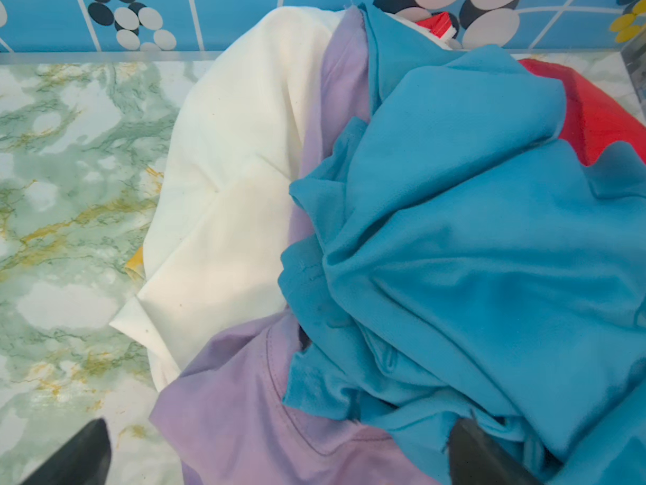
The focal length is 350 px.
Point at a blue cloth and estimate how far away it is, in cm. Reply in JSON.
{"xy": [495, 289], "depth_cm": 16.6}
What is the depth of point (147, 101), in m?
0.36
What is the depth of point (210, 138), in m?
0.27
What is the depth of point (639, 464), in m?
0.15
